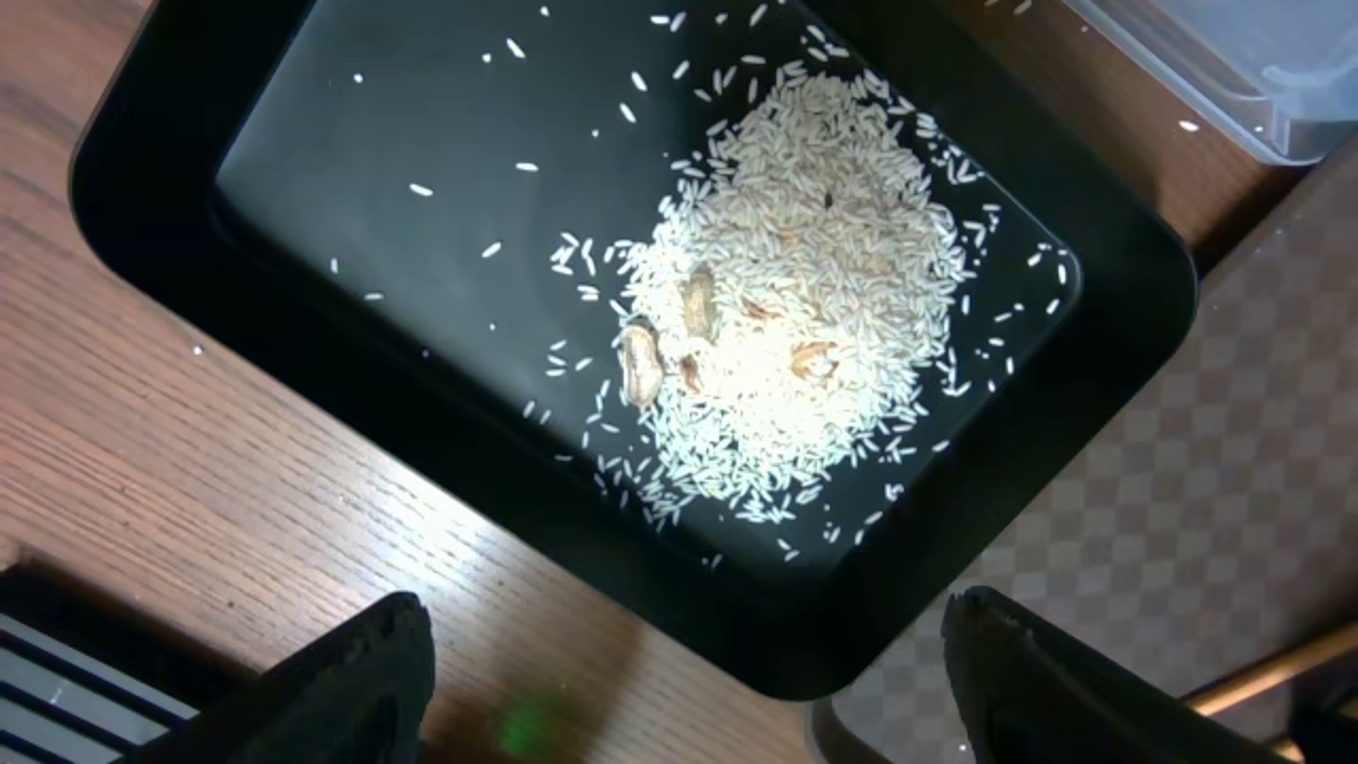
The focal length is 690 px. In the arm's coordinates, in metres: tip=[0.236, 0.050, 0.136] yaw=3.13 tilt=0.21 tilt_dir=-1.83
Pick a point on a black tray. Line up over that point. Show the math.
Black tray: pixel (234, 189)
Where the gripper would land: (660, 375)
Error right in the picture ≈ -0.134 m
Error up in the picture ≈ 0.059 m
Picture right, in the arm's axes = (cos(yaw), sin(yaw)) = (cos(3.13), sin(3.13)) = (-1.000, 0.012)
Picture up, in the arm's axes = (-sin(yaw), cos(yaw)) = (-0.012, -1.000)
Move = error right * picture right + error up * picture up = -0.134 * (-1.000, 0.012) + 0.059 * (-0.012, -1.000) = (0.133, -0.061) m
New position = tip + move = (0.236, 0.050) + (0.133, -0.061) = (0.369, -0.011) m
Length of the move = sqrt(0.133^2 + (-0.061)^2) = 0.146 m
Already lined up (within 0.02 m)? 0.146 >= 0.02, so no
